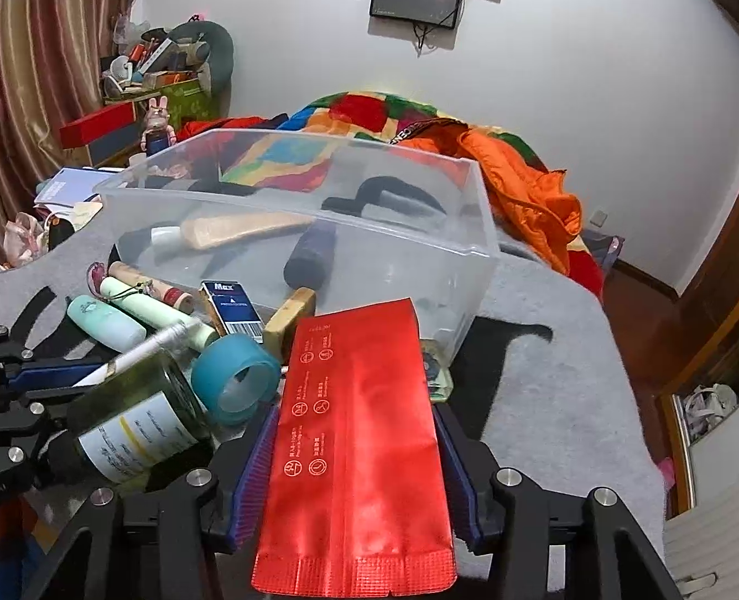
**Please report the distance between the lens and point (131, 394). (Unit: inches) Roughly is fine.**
Roughly 4 in from the viewpoint.

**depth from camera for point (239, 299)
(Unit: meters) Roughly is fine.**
Estimated at 0.18 m.

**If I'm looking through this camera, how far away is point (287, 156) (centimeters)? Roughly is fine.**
Depth: 30 cm.

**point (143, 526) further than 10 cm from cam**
nope

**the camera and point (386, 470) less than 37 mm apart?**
nope

